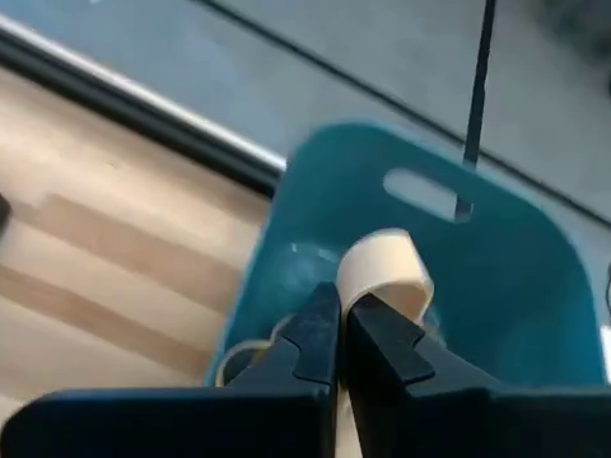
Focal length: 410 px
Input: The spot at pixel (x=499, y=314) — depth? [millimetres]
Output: 283 millimetres
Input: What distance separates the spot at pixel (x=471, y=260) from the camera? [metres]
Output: 0.287 metres
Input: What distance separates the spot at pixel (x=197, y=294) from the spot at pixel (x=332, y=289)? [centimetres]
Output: 19.1 centimetres
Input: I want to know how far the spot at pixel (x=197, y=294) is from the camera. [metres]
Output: 0.272 metres
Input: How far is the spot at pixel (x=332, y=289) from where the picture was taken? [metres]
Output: 0.100 metres
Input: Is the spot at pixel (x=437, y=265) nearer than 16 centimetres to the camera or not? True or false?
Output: False
